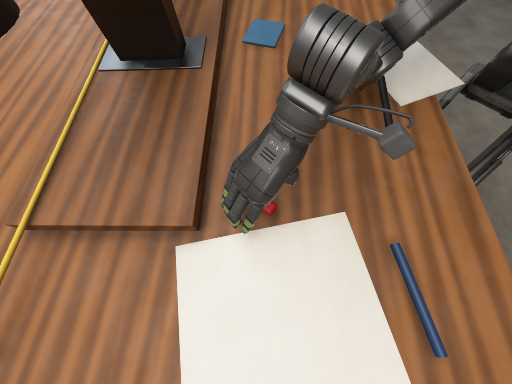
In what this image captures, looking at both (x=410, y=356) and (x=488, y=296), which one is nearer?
(x=410, y=356)

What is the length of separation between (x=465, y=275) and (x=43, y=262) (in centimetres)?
73.3

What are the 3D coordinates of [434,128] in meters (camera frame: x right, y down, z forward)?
(0.392, -0.140, 0.469)

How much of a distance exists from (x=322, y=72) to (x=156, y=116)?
387 mm

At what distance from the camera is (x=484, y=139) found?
1355 mm

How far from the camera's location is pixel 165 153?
1.393ft

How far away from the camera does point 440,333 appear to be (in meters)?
0.321

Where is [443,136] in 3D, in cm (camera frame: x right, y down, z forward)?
(40.4, -12.0, 46.0)

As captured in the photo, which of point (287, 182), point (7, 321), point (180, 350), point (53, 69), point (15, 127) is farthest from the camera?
point (53, 69)

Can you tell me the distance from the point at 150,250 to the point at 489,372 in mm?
550

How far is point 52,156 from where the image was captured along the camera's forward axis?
16.61 inches

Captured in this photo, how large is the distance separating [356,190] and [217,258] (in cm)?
29.4

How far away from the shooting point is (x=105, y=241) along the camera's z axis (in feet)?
1.311

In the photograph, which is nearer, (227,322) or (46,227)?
(227,322)

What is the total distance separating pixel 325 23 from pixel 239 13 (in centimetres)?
64.9

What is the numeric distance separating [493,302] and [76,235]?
72.3cm

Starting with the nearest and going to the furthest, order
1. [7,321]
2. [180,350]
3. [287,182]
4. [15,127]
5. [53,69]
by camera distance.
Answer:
[287,182]
[180,350]
[7,321]
[15,127]
[53,69]

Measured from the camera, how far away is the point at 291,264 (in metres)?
0.367

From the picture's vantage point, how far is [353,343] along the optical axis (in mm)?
319

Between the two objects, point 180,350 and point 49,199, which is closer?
point 180,350

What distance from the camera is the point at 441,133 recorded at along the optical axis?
46.3 centimetres

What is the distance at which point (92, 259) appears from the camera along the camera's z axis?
38.7 centimetres

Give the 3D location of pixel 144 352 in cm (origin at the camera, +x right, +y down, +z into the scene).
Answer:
(-17.1, 24.6, 32.8)
